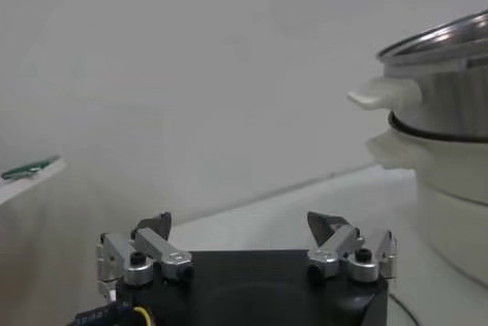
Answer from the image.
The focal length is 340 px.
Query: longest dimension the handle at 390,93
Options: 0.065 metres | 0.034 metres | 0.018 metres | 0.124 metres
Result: 0.065 metres
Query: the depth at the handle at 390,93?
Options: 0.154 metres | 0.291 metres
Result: 0.291 metres
